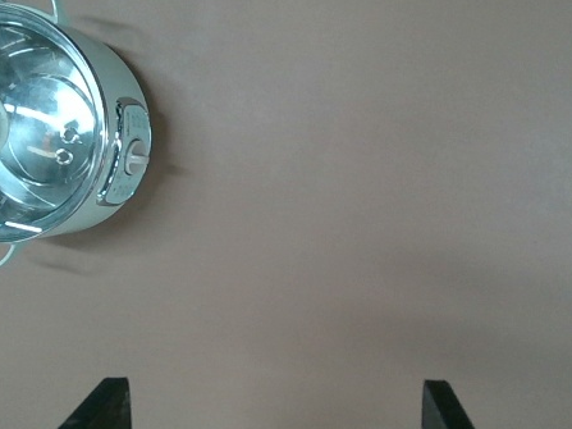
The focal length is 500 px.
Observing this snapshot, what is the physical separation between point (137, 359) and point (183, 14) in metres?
0.450

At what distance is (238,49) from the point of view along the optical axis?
0.619 metres

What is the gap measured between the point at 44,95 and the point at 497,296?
1.978 ft

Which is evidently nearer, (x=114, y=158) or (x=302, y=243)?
(x=114, y=158)

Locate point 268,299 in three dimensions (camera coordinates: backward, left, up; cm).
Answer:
(-64.6, 2.3, -11.0)

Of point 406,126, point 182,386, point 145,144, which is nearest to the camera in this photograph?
point 145,144

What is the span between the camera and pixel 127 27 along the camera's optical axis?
62.9 centimetres

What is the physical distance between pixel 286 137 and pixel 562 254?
37.7 centimetres

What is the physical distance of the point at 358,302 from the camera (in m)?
0.635

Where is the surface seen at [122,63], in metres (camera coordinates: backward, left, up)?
(-0.592, 0.192, 0.178)

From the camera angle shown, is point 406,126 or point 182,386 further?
point 182,386

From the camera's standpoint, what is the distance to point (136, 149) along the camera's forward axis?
0.554 metres

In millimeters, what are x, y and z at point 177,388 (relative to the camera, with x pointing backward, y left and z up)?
(-670, 146, -234)

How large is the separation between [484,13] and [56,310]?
2.185 ft

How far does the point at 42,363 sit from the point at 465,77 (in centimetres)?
66.8

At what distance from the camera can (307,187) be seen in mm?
627

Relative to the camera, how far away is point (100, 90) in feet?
1.666

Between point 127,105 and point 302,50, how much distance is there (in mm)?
220

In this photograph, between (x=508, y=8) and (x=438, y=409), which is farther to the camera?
(x=508, y=8)

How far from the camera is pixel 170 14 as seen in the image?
622 millimetres

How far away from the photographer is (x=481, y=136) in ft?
1.973

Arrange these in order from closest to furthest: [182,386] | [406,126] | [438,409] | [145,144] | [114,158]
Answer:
[438,409] → [114,158] → [145,144] → [406,126] → [182,386]

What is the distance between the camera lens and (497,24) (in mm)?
587
